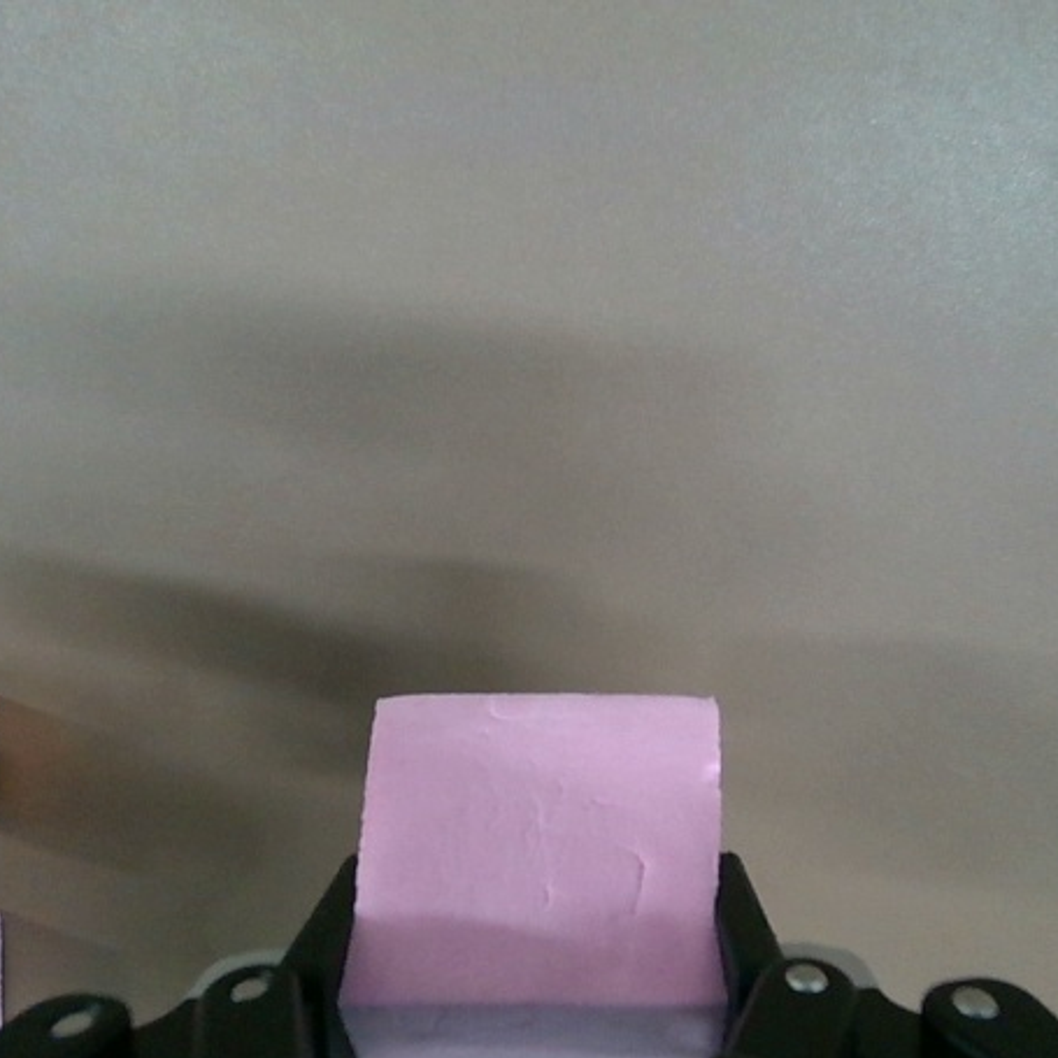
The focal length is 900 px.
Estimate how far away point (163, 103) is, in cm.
25.5
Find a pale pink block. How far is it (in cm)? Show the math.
Position in the image: (540, 861)
Edges: (361, 851), (717, 851)
Apparent span = 717 - 361 = 356 px
Physical span ~ 5.4 cm
Depth = focal length * physical span / apparent span = 900 * 5.4 / 356 = 13.7 cm
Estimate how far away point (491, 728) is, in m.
0.147
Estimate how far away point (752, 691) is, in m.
0.293
